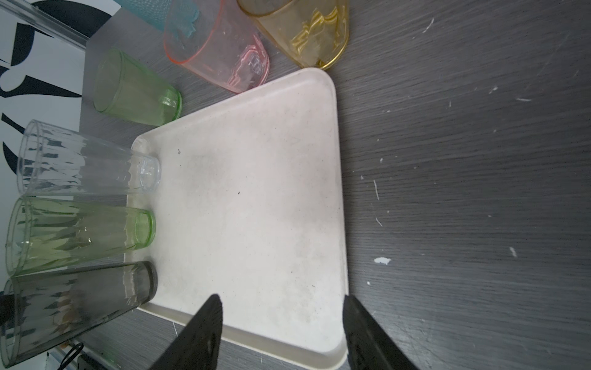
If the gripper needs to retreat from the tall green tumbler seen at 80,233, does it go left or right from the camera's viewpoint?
right

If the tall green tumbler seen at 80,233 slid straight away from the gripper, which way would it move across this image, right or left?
left

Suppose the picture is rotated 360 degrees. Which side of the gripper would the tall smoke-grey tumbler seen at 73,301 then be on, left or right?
left

